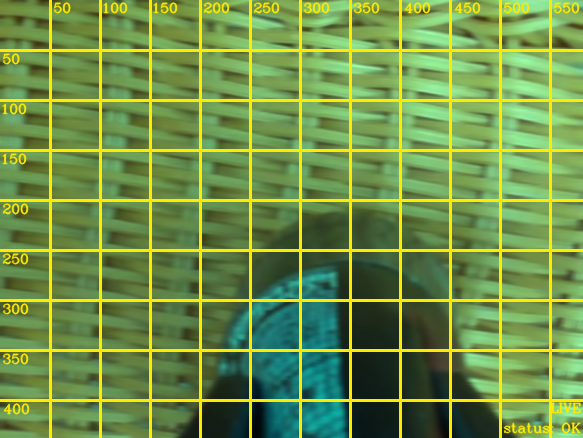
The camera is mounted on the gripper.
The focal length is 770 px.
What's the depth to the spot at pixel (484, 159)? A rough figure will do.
17 cm.
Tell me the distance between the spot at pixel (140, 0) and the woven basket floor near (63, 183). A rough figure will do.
5 cm.
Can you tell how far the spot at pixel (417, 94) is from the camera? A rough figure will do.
17 cm.
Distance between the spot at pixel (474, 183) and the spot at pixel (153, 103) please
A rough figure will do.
8 cm.
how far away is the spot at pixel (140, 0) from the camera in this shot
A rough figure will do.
18 cm.
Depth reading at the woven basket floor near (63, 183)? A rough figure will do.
18 cm.
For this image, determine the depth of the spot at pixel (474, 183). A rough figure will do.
17 cm.
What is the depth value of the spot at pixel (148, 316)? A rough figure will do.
18 cm.
